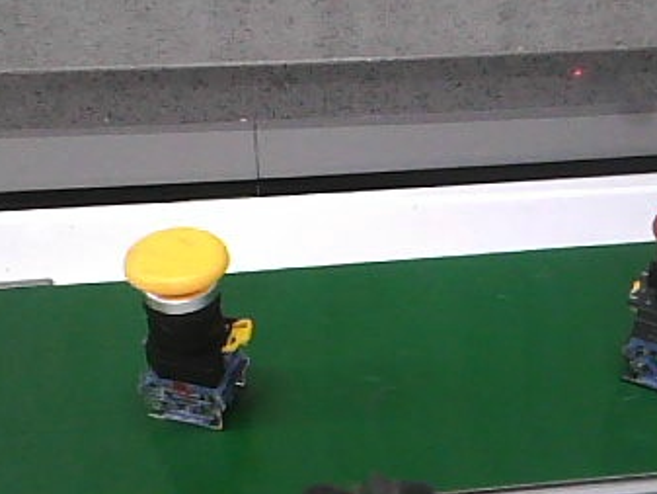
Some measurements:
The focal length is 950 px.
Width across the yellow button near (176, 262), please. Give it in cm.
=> 3.6 cm
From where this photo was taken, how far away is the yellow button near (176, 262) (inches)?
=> 13.5 in
